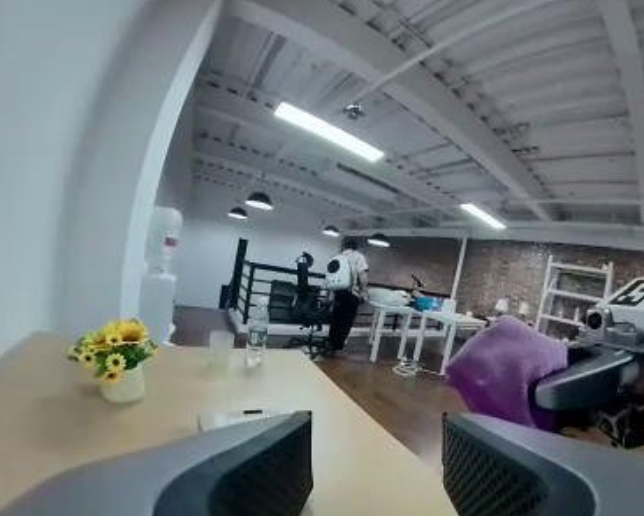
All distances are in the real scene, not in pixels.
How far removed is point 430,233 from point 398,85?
153.94 inches

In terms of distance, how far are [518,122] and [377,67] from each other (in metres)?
1.617

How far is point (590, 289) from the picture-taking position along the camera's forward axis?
2988mm

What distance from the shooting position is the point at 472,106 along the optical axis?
226.6 cm

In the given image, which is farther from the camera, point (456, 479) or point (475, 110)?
point (475, 110)

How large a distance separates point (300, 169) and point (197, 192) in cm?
223.1

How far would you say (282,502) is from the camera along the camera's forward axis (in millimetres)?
63

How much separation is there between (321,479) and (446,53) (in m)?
2.683

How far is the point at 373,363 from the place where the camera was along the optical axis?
10.946 ft

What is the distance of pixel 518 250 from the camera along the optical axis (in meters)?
4.238

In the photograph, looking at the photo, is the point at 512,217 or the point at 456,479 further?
the point at 512,217

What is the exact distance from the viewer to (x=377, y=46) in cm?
178.2

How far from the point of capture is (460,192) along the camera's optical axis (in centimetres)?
447.7

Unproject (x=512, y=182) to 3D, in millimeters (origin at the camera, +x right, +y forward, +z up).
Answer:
(2404, 2859, 1054)

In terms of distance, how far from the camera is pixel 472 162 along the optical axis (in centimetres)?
328.2

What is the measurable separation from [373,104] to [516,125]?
5.133ft

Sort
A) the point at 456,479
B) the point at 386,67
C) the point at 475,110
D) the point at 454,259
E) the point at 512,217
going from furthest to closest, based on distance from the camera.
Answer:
1. the point at 454,259
2. the point at 512,217
3. the point at 475,110
4. the point at 386,67
5. the point at 456,479

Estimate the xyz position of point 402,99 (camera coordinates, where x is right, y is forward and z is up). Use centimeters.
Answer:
(65.2, 212.8, 141.7)

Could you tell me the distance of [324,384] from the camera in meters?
0.804

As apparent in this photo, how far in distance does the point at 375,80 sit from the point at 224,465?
7.986 ft

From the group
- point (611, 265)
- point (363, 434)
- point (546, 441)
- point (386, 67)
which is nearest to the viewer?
point (546, 441)

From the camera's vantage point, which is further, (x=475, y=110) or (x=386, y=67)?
(x=475, y=110)

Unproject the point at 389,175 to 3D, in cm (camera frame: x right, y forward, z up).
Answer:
(110.0, 431.4, 141.1)
